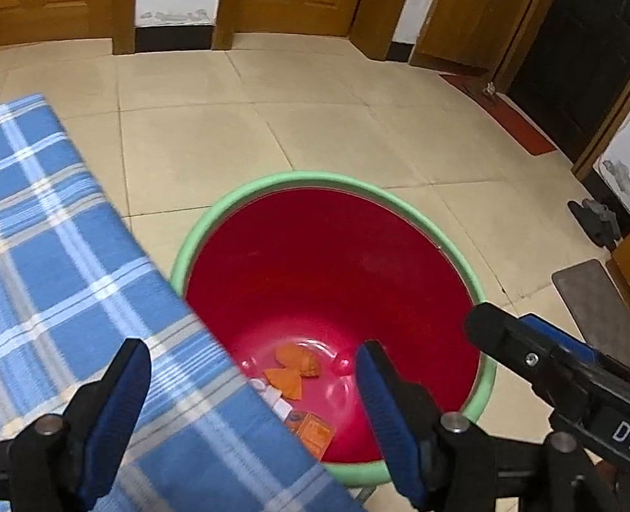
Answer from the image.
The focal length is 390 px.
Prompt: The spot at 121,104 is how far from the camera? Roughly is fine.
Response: 119 cm

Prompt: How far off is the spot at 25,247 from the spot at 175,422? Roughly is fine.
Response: 14 cm

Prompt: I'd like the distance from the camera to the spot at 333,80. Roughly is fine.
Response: 169 cm

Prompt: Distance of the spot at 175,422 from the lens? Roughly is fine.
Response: 17 cm

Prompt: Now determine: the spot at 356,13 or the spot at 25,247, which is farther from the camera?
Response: The spot at 356,13

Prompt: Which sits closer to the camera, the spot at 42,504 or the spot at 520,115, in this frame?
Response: The spot at 42,504

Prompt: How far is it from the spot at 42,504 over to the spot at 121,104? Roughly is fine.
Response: 143 cm

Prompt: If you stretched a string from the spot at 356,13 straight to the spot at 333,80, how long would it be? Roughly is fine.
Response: 72 cm

